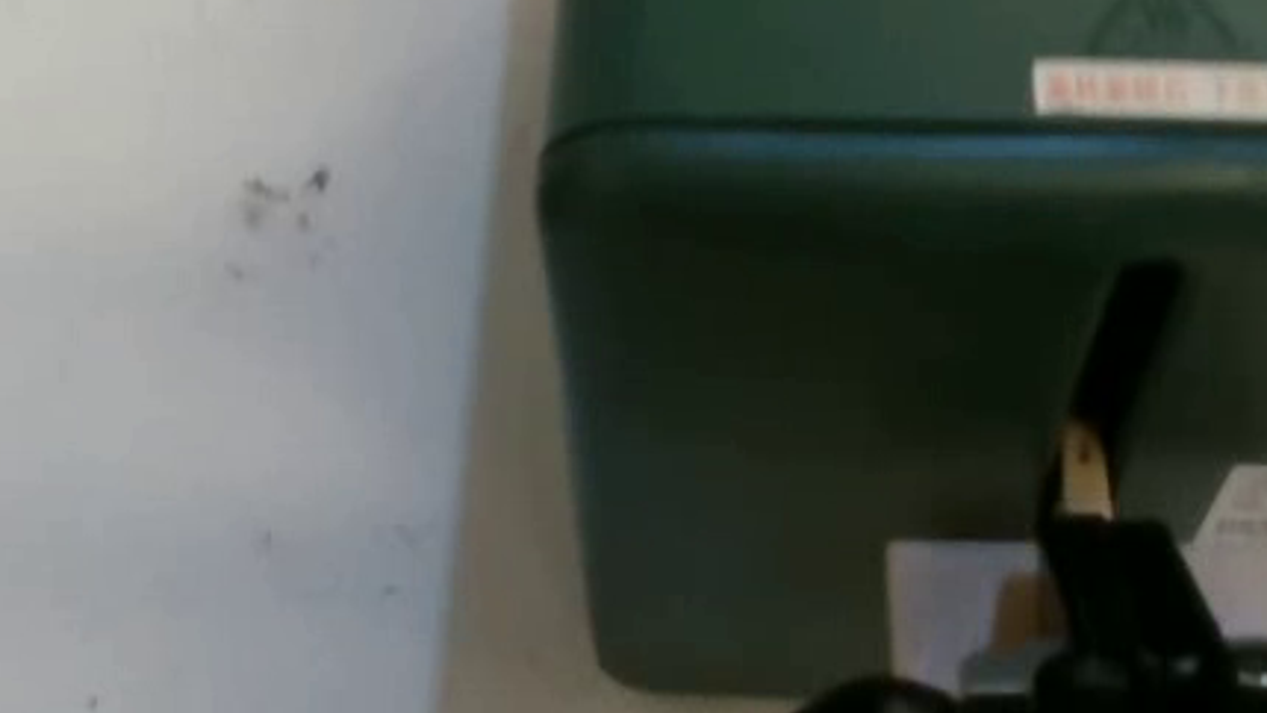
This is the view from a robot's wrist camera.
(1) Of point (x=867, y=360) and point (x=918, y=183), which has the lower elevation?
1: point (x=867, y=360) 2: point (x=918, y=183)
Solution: 1
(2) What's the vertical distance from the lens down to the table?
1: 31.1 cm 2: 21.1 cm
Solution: 1
